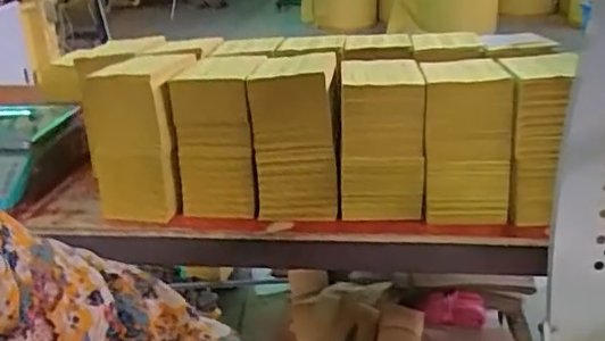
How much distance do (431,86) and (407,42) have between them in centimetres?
20.1

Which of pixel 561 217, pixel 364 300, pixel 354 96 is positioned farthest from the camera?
pixel 364 300

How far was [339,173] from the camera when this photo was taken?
0.93 meters

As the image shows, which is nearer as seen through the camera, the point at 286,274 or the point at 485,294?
the point at 485,294

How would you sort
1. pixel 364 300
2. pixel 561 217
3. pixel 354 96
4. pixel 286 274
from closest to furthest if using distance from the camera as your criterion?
pixel 561 217 < pixel 354 96 < pixel 364 300 < pixel 286 274

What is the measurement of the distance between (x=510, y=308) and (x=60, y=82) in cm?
101.7

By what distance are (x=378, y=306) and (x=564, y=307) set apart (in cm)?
56.7

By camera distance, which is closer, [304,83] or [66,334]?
[66,334]

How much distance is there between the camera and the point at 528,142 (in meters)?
0.89

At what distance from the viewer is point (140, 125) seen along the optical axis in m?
0.94

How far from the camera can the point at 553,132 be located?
2.896ft

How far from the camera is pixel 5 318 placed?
0.858 feet

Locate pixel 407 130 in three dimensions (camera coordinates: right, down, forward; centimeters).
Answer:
(14.8, -5.7, 90.1)

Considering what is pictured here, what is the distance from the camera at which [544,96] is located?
864 millimetres

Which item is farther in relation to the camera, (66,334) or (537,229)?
(537,229)

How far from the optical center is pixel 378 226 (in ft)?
3.06

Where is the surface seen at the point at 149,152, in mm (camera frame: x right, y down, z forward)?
(-224, -26, 939)

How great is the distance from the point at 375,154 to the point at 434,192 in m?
0.10

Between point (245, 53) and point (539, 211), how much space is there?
51.8cm

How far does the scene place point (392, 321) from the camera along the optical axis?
4.087 ft

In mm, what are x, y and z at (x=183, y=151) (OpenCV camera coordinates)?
(-178, -28, 965)

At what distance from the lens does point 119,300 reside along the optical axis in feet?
1.14

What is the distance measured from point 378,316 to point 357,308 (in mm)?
47
